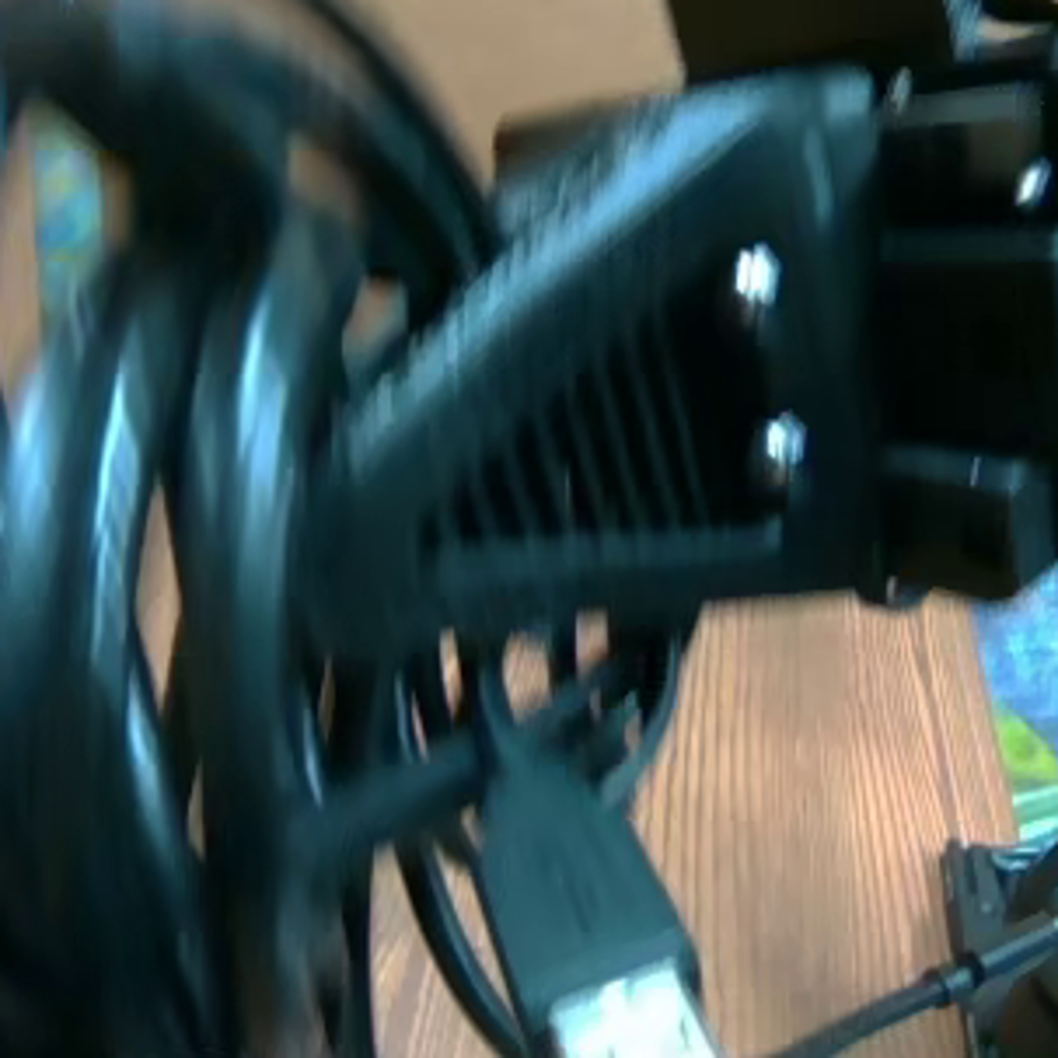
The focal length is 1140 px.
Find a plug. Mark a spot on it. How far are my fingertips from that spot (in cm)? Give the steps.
Where the fingertips would meet: pixel (669, 958), depth ≈ 9.5 cm
Plug: pixel (581, 909), depth ≈ 10.0 cm
Forward = object depth - fingertip depth = 10.0 - 9.5 = 0.5 cm
Right of the fingertips ≈ -0.8 cm
Down from the fingertips ≈ -0.3 cm
Straight-line distance = sqrt(forward^2 + right^2 + down^2) = sqrt(0.5^2 + (-0.8)^2 + (-0.3)^2) = 1.0 cm
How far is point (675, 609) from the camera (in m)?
0.140
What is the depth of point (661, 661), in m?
0.153
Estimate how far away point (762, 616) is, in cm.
88.8
